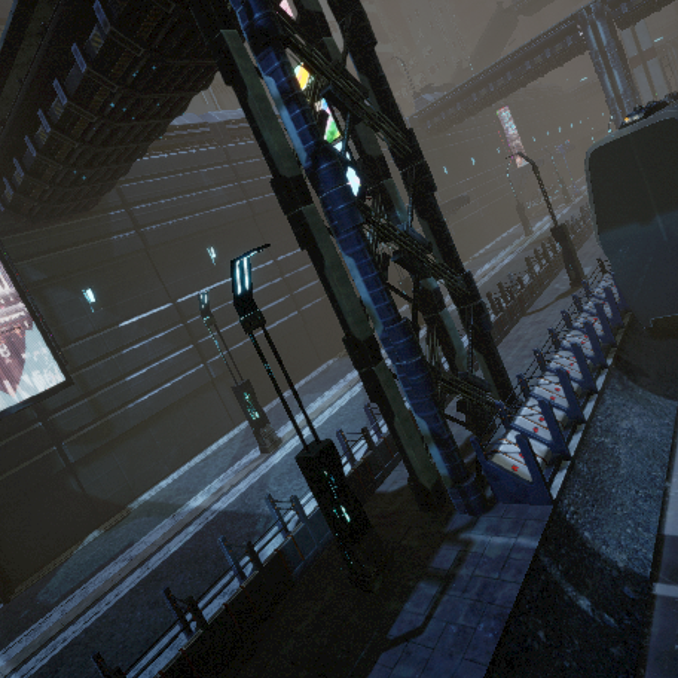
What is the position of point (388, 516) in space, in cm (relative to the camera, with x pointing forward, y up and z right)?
(958, -347, 99)

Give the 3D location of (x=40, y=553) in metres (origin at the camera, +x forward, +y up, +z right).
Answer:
(15.38, -6.62, -9.25)

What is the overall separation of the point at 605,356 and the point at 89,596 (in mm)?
13858

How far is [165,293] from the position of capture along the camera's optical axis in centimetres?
1963

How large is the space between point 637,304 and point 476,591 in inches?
361

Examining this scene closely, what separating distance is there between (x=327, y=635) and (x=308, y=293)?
61.7 feet

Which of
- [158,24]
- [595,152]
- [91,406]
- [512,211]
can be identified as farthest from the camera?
[512,211]

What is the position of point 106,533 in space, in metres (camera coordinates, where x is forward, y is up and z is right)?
(15.68, -6.13, -7.40)

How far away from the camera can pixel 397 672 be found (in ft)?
20.7

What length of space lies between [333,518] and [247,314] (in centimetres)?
346

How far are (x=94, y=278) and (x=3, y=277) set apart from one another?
2830mm

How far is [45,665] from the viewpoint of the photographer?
10.1 metres

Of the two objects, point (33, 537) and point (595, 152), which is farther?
point (33, 537)

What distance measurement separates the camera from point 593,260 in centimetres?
2074

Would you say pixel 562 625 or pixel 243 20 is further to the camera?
pixel 243 20

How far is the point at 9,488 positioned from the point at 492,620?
14741 mm

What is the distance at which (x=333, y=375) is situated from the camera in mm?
21804

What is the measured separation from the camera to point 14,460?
1509 centimetres

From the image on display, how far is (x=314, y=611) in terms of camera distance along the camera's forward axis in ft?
26.3

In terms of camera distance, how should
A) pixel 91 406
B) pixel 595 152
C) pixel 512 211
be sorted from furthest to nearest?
1. pixel 512 211
2. pixel 91 406
3. pixel 595 152

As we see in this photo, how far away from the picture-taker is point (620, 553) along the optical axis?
746cm

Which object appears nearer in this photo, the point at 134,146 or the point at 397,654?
the point at 397,654

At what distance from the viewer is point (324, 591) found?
330 inches
